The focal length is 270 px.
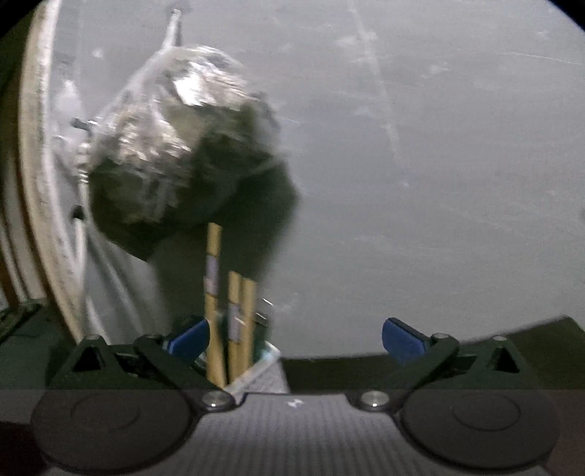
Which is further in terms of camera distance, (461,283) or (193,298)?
(193,298)

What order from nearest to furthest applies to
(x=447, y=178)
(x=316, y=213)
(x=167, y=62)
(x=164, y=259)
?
(x=167, y=62) → (x=447, y=178) → (x=316, y=213) → (x=164, y=259)

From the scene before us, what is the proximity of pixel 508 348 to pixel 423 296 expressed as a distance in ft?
1.035

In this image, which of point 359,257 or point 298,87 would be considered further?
point 359,257

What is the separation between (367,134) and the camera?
306mm

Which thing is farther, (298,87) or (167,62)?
(298,87)

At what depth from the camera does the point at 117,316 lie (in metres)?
0.516

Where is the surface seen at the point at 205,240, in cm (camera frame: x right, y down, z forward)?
(-15.6, -3.0, 42.9)

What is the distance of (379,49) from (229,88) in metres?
0.194

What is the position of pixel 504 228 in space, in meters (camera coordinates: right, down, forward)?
(0.283, -0.041, 0.294)

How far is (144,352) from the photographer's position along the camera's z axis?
73mm

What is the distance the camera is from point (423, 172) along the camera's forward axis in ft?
0.999

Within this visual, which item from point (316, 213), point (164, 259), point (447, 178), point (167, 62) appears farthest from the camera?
point (164, 259)

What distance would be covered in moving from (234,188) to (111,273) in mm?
414

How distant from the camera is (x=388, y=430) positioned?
45mm

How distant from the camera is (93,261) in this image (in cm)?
47.1

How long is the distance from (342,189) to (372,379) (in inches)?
10.69

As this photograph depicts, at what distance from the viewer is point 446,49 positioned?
22.5 centimetres

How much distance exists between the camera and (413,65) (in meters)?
0.251

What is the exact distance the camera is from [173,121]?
23.3 cm

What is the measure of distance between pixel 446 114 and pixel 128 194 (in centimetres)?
38.7

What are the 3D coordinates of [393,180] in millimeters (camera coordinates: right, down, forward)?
(119, -99, 320)

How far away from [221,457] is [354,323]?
0.392 meters
